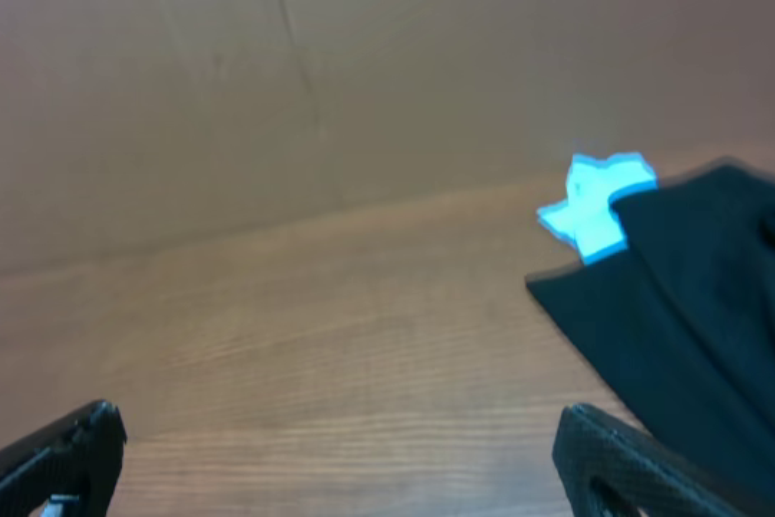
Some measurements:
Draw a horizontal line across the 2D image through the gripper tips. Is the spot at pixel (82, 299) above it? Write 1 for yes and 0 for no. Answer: 1
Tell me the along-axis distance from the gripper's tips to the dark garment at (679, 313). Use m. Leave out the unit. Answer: 0.250
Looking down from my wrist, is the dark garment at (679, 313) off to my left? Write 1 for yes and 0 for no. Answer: 0
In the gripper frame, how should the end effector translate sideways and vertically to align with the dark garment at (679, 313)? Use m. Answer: 0.273 to the right and 0.125 down
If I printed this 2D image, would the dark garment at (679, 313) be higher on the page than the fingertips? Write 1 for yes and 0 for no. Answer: 1
